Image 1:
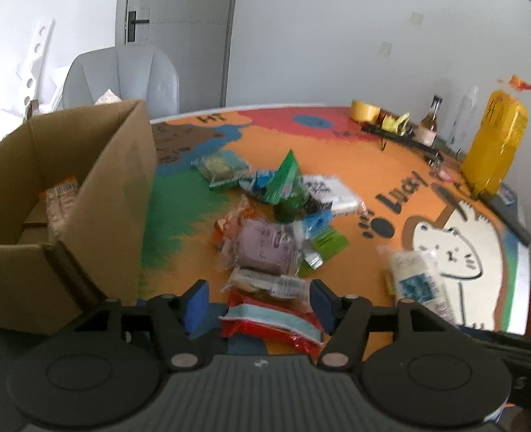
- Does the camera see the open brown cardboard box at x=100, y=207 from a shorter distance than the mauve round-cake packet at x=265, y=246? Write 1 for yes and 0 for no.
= 1
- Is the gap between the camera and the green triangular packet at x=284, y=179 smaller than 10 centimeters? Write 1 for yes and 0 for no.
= 0
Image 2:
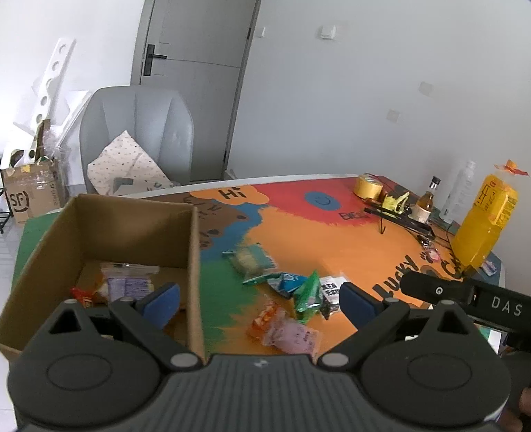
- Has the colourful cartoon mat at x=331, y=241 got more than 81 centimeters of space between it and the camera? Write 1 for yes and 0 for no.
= 0
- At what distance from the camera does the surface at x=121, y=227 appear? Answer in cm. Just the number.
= 27.4
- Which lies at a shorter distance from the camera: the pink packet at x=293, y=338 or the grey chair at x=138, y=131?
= pink packet
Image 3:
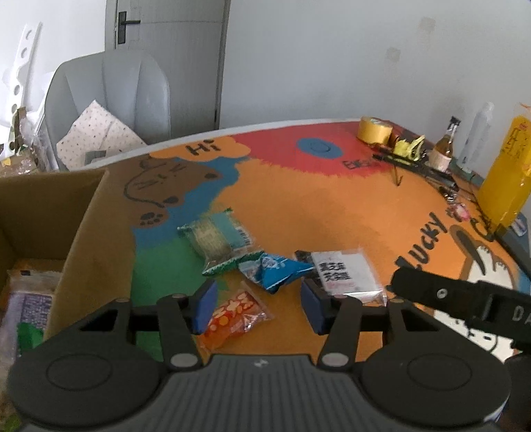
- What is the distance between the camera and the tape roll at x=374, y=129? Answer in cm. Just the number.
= 53.2
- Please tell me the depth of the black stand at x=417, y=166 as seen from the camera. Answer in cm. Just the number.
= 47.7
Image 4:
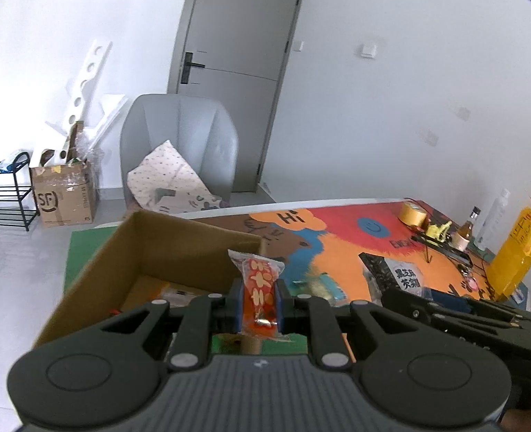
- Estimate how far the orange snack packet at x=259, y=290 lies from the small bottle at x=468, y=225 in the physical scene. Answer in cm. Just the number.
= 72.7
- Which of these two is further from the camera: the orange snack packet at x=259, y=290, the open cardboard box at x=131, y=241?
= open cardboard box
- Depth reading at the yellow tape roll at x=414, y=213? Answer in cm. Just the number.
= 65.0
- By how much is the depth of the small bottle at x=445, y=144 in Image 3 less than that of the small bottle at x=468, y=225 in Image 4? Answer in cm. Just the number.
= 10.0
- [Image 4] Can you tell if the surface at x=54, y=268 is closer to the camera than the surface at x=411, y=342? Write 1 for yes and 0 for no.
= 0
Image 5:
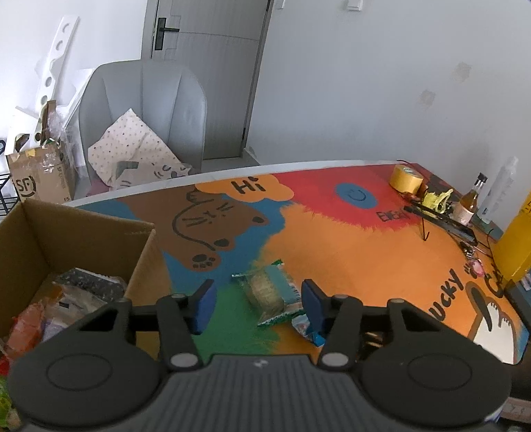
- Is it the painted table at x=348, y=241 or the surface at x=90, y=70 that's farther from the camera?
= surface at x=90, y=70
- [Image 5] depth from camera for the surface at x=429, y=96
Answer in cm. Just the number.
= 77.5
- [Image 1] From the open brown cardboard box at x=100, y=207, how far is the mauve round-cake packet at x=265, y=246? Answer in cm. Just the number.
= 12.0
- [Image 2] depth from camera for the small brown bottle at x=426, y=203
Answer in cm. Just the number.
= 61.6
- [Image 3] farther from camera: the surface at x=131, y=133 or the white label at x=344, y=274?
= surface at x=131, y=133
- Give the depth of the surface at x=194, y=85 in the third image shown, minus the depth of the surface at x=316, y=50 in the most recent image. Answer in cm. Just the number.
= 48.3
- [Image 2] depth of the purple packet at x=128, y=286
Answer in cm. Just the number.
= 21.6
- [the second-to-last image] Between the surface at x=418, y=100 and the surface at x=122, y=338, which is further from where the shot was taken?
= surface at x=418, y=100
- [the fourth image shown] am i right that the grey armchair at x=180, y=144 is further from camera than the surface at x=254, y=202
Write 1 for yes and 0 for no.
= 0
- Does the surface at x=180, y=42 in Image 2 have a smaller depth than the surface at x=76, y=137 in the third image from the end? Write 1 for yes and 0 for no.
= 0
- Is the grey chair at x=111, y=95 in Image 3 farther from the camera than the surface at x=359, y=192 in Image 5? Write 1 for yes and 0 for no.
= 1
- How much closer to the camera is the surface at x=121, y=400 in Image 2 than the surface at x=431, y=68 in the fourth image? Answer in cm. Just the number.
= 81.0
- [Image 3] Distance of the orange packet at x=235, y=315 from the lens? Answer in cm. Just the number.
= 17.8
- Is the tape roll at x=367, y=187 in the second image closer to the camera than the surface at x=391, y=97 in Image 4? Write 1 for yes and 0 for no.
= 1
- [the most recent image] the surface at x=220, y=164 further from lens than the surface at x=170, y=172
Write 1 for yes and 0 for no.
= 1
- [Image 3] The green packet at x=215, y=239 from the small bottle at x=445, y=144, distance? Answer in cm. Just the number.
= 55.1
